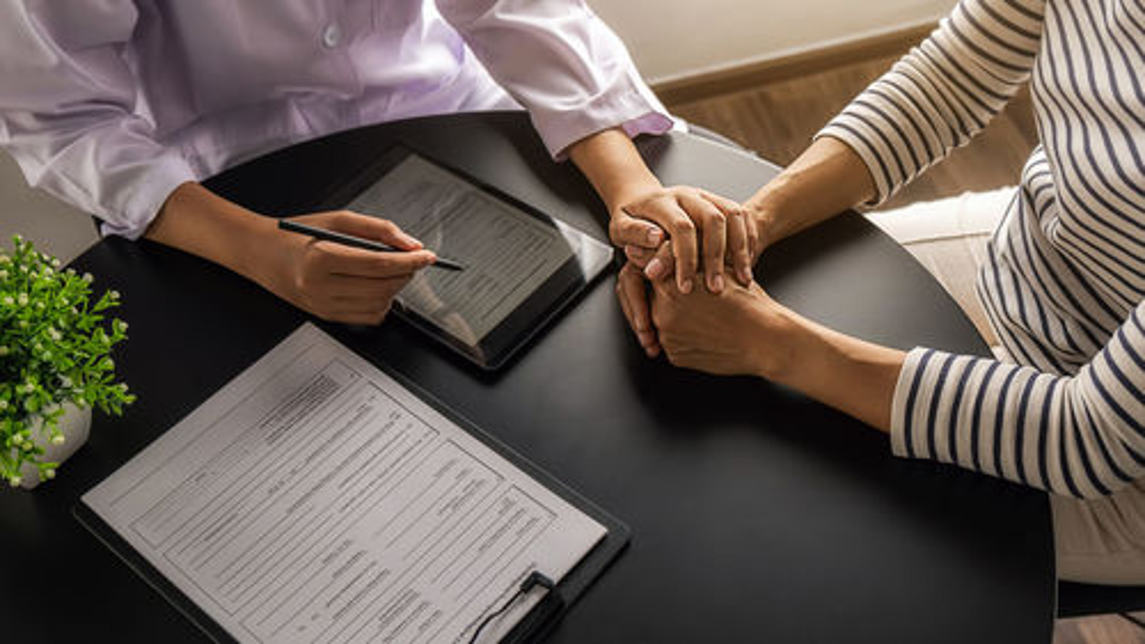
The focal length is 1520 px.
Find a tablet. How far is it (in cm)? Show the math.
Position in the image: (486, 248)
Opposite edges: (360, 175), (557, 310)
Size in pixels = √((557 − 360)² + (310 − 175)²) = 239 px
Actual size ≈ 19.6 cm
Distance from the camera = focal length × actual size / size in pixels = 1520 × 19.6 / 239 = 124.7 cm
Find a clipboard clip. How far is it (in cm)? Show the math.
Position in the image: (518, 594)
Opposite edges: (470, 638), (553, 580)
Size in pixels = √((553 − 470)² + (638 − 580)²) = 101 px
Actual size ≈ 7.0 cm
Distance from the camera = focal length × actual size / size in pixels = 1520 × 7.0 / 101 = 105.3 cm
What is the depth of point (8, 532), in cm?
112.8
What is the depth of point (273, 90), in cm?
142.5
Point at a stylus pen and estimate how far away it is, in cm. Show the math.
Position in the image: (360, 241)
Opposite edges: (280, 223), (463, 269)
Size in pixels = √((463 − 280)² + (269 − 223)²) = 189 px
Actual size ≈ 14.9 cm
Distance from the camera = focal length × actual size / size in pixels = 1520 × 14.9 / 189 = 119.8 cm
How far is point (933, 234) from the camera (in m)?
1.466
